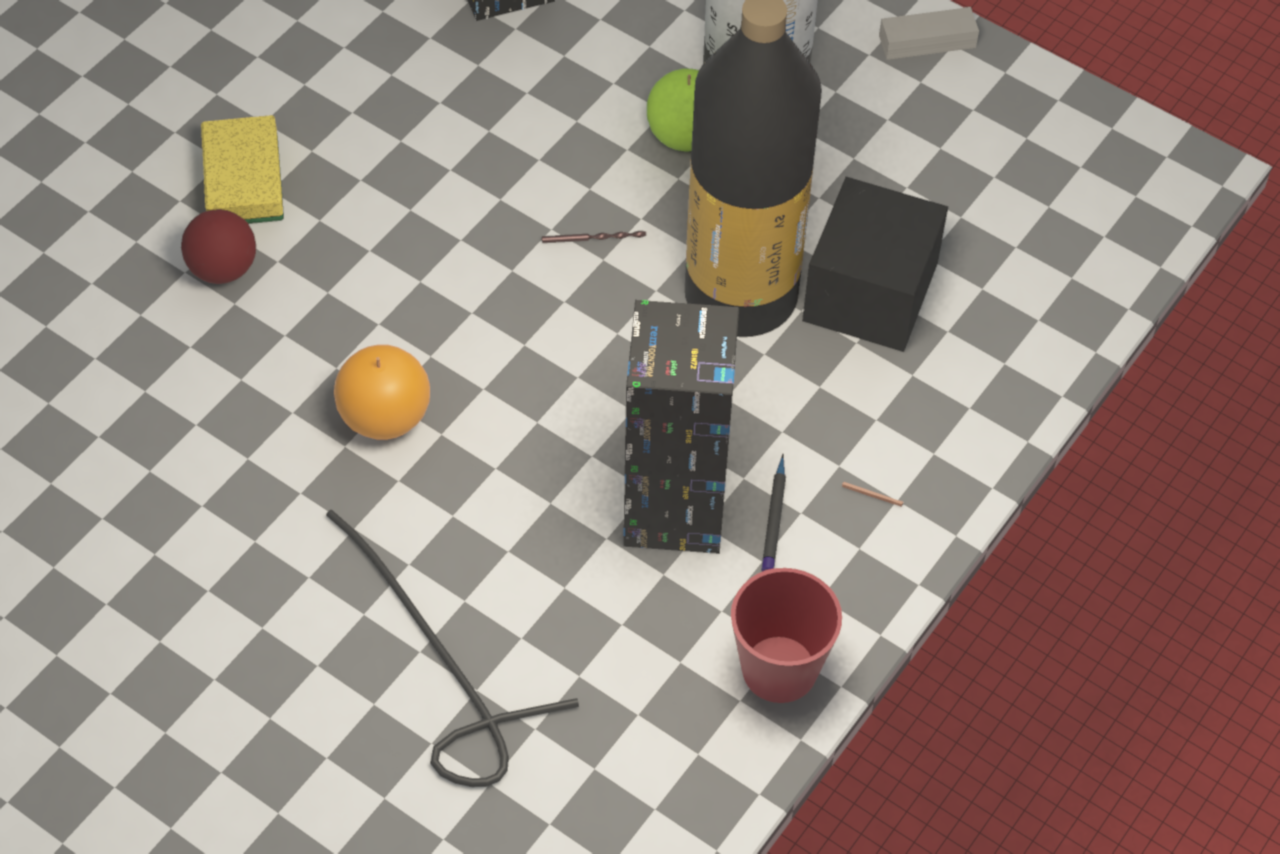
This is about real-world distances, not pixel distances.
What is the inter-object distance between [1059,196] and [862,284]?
230 mm

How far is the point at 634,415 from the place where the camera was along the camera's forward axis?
5.230 ft

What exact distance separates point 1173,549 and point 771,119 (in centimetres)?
119.6

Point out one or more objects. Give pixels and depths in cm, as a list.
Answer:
- box [678, 424]: 159.9 cm
- bottle [752, 171]: 167.6 cm

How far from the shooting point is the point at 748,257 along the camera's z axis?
1.757 meters

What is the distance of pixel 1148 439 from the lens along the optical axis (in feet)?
9.028

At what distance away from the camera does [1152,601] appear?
2635 millimetres

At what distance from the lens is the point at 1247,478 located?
272.5cm

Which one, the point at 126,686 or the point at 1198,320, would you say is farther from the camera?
the point at 1198,320

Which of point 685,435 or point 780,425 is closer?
point 685,435

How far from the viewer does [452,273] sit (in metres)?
1.870

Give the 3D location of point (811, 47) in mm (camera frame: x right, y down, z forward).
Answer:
(138, -305, 1948)

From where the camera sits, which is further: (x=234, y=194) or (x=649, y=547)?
(x=234, y=194)

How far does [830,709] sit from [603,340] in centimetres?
34.9

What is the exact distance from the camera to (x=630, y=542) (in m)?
1.730

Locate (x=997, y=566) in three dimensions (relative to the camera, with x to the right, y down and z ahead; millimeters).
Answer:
(392, 153, 2657)

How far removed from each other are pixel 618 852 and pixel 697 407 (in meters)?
0.300

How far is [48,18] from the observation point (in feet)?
6.594
